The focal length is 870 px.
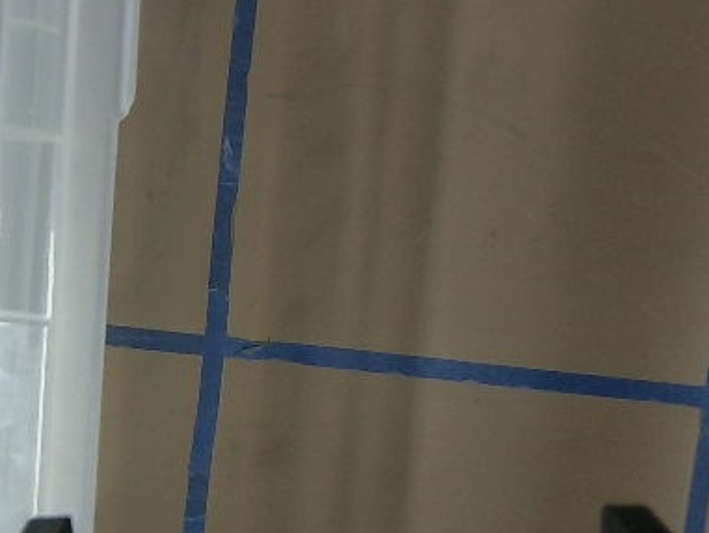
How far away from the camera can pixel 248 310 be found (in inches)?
16.02

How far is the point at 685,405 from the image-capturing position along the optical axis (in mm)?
432

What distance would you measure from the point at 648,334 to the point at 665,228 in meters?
0.051

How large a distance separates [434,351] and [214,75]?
16.5 centimetres

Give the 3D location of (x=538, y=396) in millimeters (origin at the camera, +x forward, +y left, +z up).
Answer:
(425, -87, -61)

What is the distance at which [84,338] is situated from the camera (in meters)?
0.262

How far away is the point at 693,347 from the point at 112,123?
0.305 meters

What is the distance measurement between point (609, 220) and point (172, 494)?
0.244 m

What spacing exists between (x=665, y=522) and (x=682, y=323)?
0.097 m

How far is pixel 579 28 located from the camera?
0.404 m

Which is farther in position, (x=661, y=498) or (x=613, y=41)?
(x=661, y=498)

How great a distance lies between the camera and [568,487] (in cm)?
43.2

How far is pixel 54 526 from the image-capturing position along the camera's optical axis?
0.138m

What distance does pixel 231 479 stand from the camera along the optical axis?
0.417 meters

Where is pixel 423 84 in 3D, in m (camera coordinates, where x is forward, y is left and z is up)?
(0.401, -0.032, 0.084)

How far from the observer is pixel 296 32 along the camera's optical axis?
0.392 metres

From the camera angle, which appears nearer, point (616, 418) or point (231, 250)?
point (231, 250)

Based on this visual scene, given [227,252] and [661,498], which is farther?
[661,498]

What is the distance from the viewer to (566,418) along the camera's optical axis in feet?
1.404

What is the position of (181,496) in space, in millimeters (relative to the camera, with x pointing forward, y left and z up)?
(416, 83, -110)

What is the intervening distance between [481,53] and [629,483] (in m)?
0.217
